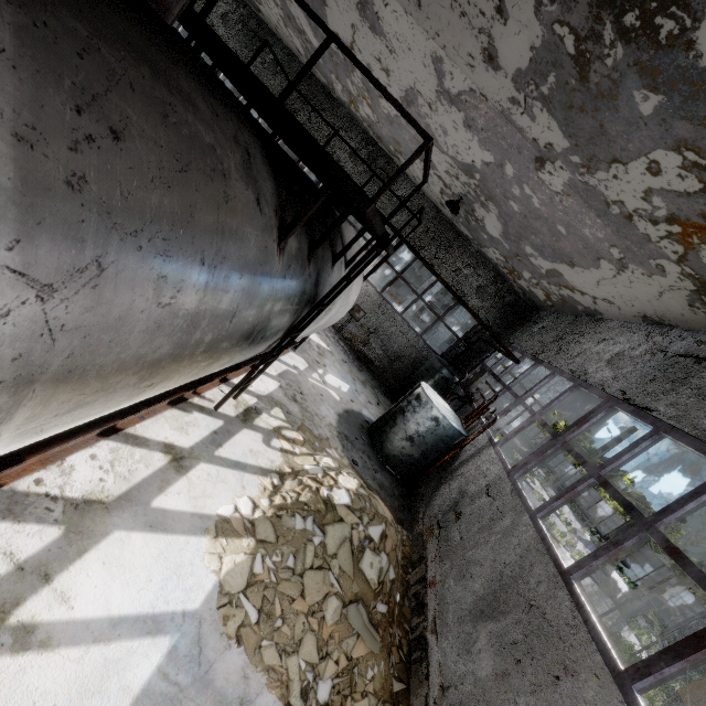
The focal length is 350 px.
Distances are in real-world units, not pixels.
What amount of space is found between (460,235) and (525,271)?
4001 millimetres

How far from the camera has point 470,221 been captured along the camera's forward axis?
1267 centimetres

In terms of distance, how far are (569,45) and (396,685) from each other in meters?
8.32

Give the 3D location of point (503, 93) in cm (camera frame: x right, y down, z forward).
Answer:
(245, -422, 573)

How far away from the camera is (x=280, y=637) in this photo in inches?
158

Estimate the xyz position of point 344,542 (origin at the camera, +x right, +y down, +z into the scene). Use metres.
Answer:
(-0.12, 2.79, 5.20)

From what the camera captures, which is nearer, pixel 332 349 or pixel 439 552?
pixel 439 552

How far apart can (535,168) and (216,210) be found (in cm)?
657

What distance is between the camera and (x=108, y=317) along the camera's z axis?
1.81 m

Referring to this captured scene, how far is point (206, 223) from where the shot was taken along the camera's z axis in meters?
2.33

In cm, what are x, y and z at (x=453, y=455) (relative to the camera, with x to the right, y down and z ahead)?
(266, 269, 930)

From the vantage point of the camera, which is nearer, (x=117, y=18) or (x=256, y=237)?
(x=117, y=18)

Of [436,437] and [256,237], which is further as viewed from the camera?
[436,437]

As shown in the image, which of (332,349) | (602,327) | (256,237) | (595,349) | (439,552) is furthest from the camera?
(332,349)

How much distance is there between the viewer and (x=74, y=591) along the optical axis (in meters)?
2.97

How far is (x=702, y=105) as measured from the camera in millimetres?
3436

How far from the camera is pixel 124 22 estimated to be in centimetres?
173

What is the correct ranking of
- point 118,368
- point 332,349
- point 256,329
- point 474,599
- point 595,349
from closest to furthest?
point 118,368 → point 256,329 → point 474,599 → point 595,349 → point 332,349

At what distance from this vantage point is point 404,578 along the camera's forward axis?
6.64 m

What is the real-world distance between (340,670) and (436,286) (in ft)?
121

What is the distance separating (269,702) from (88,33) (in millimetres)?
5198

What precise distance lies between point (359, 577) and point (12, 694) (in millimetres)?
3691

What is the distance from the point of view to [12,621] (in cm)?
259
